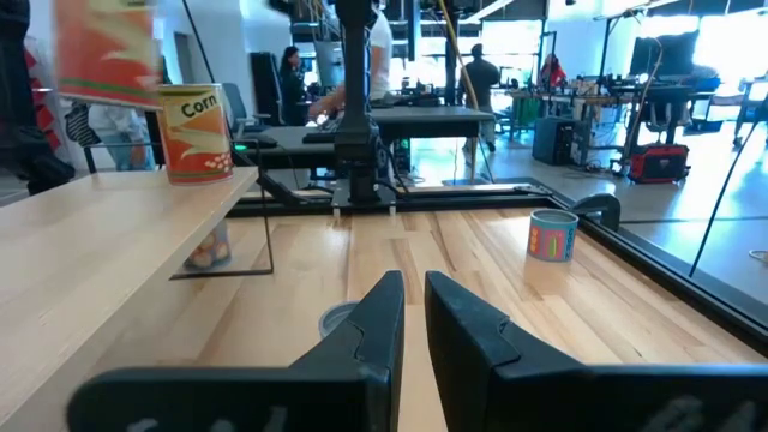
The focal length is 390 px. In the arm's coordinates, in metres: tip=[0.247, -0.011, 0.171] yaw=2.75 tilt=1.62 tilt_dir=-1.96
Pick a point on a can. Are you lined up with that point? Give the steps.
Can: at (193, 119)
Spot straight below the gripper: below the image
Gap right in the image ≈ -0.202 m
Gap up in the image ≈ 0.295 m
Image right, in the arm's axes = (cos(yaw), sin(yaw)) = (cos(2.75), sin(2.75)) = (-0.924, 0.382)
Image up, in the arm's axes = (-sin(yaw), cos(yaw)) = (-0.382, -0.924)
Move = gap right × image right + gap up × image up = -0.202 × (-0.924, 0.382) + 0.295 × (-0.382, -0.924) = (0.074, -0.350) m
Goal = tip + move = (0.247, -0.011) + (0.074, -0.350) = (0.321, -0.361) m
Distance to move = √(0.074² + (-0.350)²) = 0.358 m
Lined up (within 0.02 m)? 0.358 ≥ 0.02, so no
